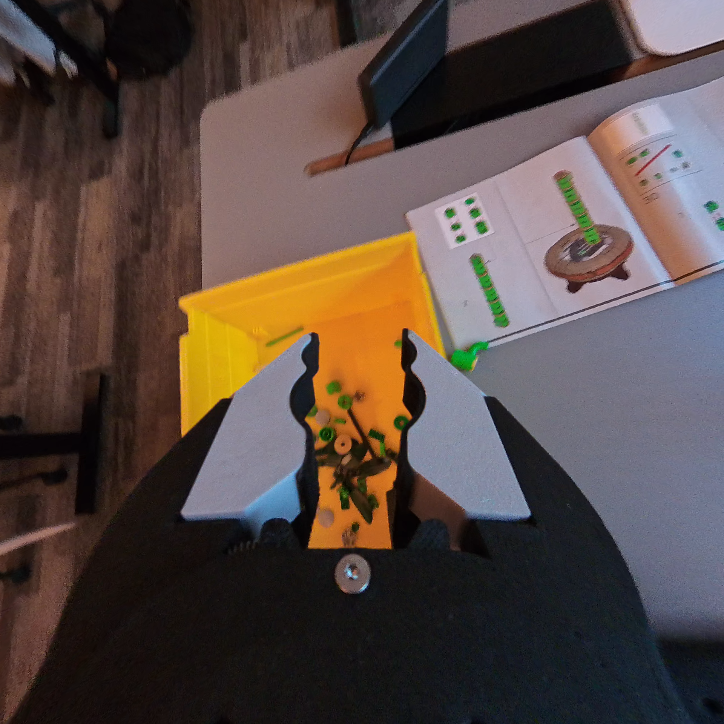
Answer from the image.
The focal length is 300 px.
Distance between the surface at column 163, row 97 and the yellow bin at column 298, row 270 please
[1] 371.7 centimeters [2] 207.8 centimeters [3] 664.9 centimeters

2

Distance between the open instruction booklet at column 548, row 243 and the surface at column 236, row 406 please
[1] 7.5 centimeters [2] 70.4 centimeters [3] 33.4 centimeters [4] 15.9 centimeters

3

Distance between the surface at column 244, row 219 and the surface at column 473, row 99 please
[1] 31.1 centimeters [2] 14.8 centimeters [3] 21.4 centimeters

1

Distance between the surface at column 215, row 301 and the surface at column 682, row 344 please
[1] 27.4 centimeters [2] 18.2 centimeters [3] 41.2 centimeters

3

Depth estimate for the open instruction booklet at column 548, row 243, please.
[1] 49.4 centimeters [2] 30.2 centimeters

2

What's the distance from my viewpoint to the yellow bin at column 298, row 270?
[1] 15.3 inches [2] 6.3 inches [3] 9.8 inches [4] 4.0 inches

3

